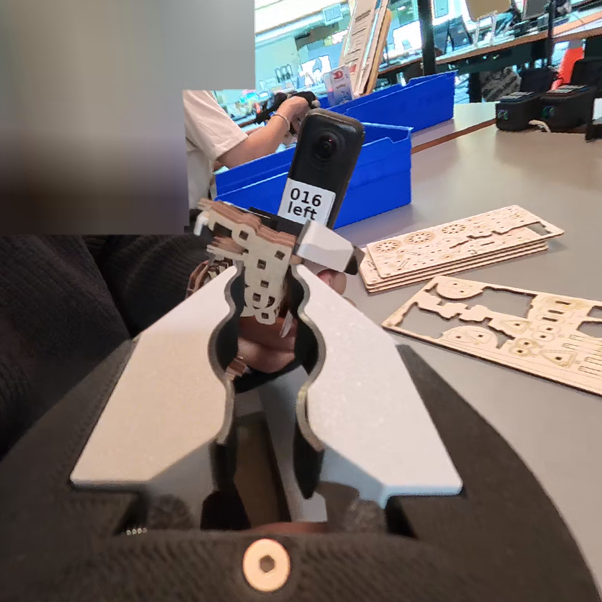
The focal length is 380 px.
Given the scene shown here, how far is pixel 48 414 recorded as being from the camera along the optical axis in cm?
7.1

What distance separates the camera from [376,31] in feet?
3.674

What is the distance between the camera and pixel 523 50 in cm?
221.9

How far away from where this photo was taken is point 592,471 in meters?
0.198

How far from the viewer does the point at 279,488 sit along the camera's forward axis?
23.2 cm

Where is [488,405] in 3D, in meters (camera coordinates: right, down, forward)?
(0.112, 0.063, 0.244)

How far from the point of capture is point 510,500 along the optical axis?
0.212 feet

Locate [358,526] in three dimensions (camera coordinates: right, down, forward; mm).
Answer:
(8, 34, 58)

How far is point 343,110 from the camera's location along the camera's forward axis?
3.545ft

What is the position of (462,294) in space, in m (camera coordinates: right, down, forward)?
(0.137, -0.006, 0.344)

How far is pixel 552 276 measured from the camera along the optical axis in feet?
1.108

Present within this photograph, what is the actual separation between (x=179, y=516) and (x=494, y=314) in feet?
0.997

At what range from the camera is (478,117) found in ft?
2.997
